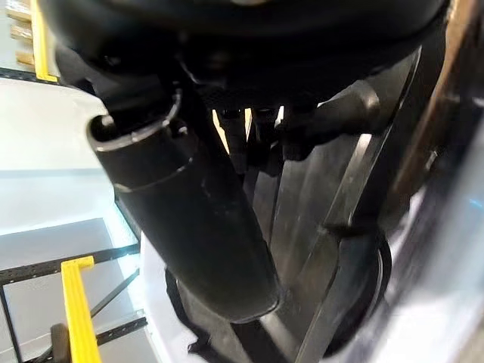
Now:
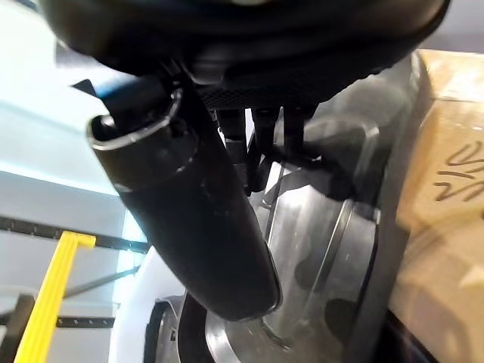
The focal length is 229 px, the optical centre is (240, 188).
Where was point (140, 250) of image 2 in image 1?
[136, 251]
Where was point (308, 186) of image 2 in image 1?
hidden
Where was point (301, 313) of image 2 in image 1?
hidden
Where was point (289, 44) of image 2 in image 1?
on the gripper
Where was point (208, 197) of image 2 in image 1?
on the gripper
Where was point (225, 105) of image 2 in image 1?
on the gripper
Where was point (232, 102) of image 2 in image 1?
on the gripper
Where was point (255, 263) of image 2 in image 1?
on the gripper
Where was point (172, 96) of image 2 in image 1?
on the gripper
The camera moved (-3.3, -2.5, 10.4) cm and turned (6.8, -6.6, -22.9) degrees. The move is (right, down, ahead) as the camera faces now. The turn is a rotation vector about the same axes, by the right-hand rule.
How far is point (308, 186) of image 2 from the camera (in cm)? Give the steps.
Same point in image 1: hidden, so can't triangulate
Depth ≈ 13.4 cm
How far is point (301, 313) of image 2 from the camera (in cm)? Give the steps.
Same point in image 1: hidden, so can't triangulate
Depth ≈ 13.1 cm
